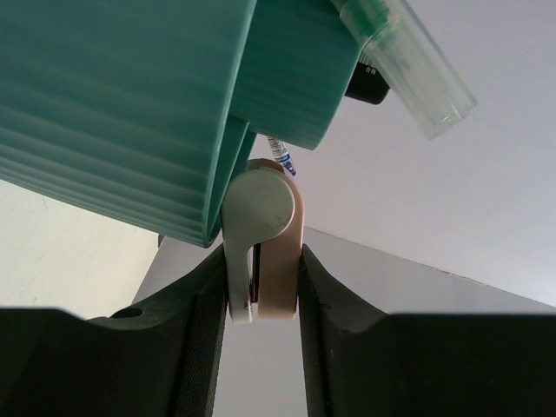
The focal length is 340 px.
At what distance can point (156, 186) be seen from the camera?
0.073 metres

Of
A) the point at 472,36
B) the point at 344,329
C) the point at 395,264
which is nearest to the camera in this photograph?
the point at 344,329

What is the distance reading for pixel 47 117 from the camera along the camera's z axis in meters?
0.061

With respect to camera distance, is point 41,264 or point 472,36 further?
point 472,36

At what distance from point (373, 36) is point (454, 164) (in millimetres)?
451

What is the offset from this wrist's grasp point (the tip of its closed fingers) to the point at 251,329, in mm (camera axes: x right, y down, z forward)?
(-32, 149, 335)

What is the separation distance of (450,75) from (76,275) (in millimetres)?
262

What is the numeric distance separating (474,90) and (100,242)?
0.424 m

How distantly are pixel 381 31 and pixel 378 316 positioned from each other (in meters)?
0.065

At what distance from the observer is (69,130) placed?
0.205 ft

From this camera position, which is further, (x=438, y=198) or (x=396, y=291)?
(x=396, y=291)

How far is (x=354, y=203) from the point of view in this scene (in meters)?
0.563

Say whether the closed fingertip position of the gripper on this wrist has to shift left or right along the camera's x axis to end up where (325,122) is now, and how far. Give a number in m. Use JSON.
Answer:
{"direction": "right", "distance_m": 0.021}

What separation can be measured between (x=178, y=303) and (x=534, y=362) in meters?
0.073

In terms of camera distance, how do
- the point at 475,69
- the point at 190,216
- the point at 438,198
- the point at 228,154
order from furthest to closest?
the point at 438,198, the point at 475,69, the point at 228,154, the point at 190,216

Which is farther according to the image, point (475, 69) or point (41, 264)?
point (475, 69)

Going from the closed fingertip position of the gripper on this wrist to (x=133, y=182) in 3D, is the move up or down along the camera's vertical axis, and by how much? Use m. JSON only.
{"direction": "up", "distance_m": 0.023}

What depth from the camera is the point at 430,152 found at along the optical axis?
1.522 feet

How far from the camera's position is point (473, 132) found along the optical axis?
43.1 centimetres

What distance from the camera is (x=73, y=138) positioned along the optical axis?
0.064 metres

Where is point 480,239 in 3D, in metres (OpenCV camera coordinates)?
(0.344, 0.044, 0.572)

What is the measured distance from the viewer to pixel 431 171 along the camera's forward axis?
1.598 ft

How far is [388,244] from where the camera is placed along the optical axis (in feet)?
2.046

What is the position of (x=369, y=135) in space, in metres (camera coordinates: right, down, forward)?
(0.124, -0.107, 0.461)

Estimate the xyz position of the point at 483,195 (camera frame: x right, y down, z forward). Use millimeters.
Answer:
(306, -28, 502)

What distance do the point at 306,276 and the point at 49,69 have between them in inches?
3.40

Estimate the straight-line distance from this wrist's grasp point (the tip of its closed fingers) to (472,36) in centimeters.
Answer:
35.4
